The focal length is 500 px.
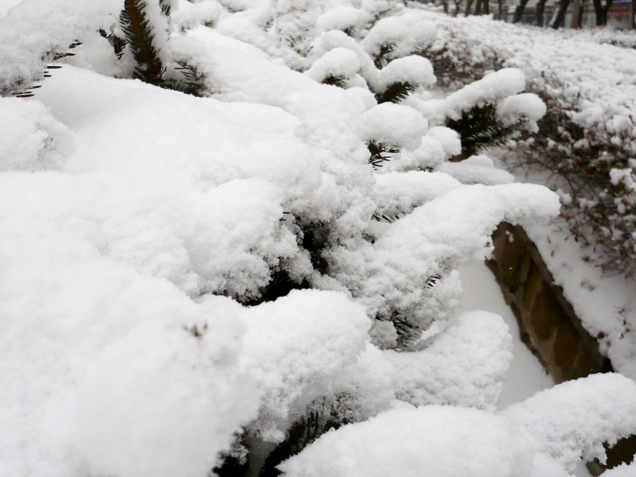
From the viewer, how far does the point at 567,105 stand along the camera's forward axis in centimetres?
419

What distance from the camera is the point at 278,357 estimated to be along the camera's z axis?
0.76m

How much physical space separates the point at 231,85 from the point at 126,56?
1.23 feet

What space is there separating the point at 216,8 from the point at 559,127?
286cm

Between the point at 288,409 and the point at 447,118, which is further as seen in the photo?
the point at 447,118

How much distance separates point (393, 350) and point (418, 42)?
1640 millimetres

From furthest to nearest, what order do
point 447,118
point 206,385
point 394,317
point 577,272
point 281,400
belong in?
point 577,272
point 447,118
point 394,317
point 281,400
point 206,385

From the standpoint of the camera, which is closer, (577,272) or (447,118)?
(447,118)

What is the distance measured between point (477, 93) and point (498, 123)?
0.17m

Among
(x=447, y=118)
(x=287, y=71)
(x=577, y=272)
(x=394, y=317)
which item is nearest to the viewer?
(x=394, y=317)

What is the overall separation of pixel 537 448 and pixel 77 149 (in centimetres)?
110

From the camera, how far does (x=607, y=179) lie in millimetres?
3807

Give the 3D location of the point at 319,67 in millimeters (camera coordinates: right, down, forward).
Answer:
(4, -620, 1766)

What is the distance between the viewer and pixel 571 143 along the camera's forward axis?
3969 millimetres

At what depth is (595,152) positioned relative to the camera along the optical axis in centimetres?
382

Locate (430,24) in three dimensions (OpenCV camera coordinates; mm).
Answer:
(525, -995, 2254)

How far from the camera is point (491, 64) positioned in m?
6.27

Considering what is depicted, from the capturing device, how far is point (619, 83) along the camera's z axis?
16.2ft

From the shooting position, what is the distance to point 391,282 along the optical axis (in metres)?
1.27

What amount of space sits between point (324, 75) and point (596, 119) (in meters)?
2.87

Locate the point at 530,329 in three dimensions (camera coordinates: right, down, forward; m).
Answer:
(1.55, 0.66, 3.66)

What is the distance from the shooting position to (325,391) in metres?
0.85

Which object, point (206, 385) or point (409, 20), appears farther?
point (409, 20)
